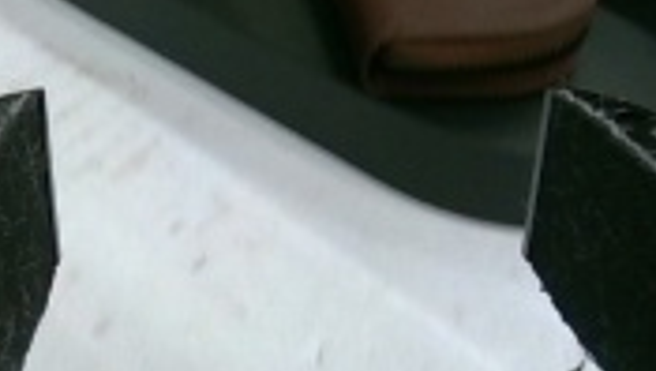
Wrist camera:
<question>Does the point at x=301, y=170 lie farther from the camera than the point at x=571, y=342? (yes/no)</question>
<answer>yes</answer>
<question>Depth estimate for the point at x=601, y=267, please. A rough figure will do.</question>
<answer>4 inches or so.</answer>
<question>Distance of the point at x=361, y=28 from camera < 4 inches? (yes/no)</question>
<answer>no</answer>
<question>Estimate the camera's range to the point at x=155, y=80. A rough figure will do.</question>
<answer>The depth is 11 inches.</answer>
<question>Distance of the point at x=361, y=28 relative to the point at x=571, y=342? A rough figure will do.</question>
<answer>Around 5 inches, point to point.</answer>
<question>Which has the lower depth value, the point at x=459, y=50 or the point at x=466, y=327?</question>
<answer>The point at x=466, y=327 is closer.</answer>
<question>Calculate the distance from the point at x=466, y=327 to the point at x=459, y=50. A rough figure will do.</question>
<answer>It's about 4 inches.</answer>
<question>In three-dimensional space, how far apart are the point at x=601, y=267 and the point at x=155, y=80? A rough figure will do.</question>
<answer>roughly 8 inches</answer>
